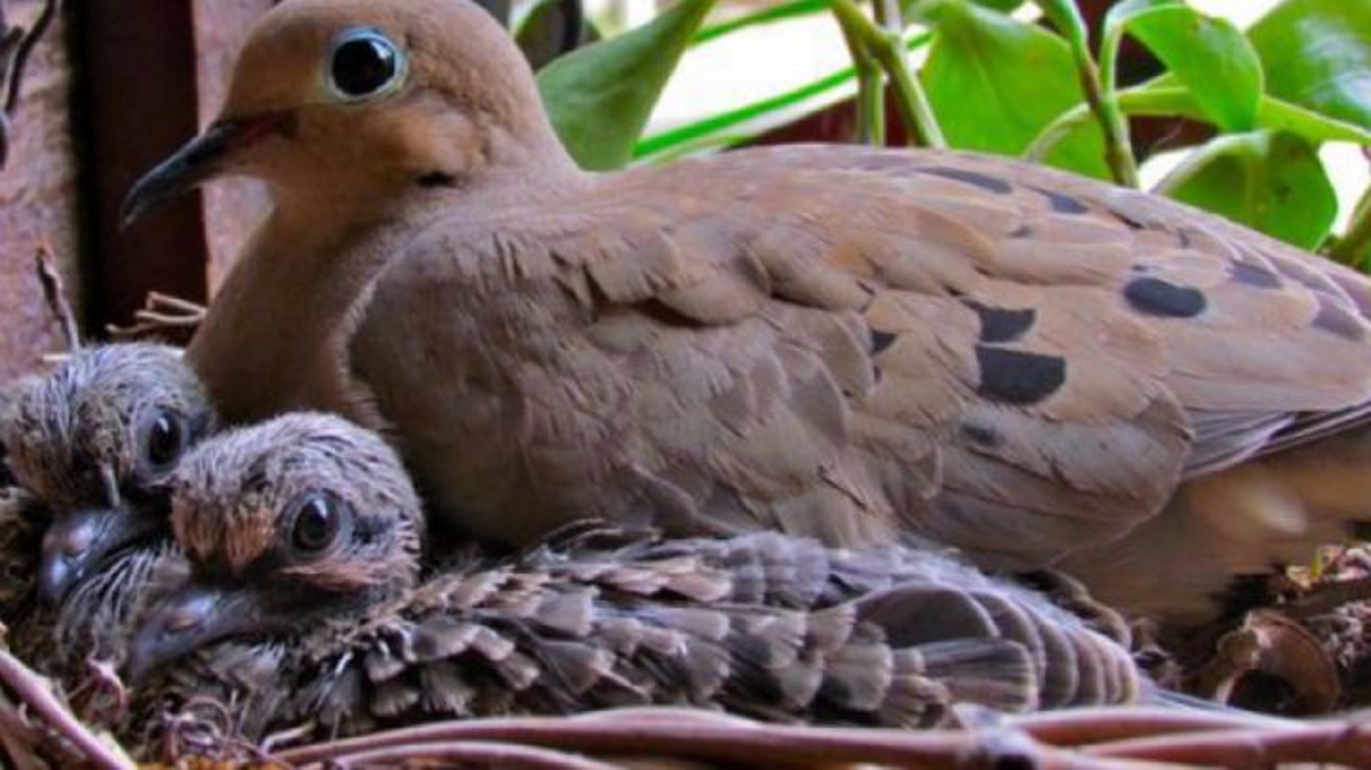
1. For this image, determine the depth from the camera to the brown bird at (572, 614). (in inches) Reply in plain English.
The depth of the brown bird at (572, 614) is 14.4 in.
